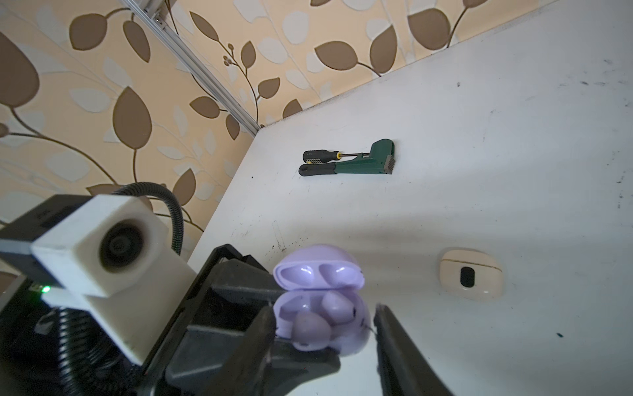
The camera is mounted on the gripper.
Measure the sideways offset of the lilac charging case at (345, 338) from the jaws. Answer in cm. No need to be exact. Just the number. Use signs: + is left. -1
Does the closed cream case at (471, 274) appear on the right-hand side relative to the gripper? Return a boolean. true
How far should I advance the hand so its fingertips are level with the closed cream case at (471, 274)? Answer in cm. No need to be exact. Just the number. 10
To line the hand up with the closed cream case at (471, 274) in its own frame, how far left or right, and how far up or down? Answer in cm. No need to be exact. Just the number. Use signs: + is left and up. [-15, -8]
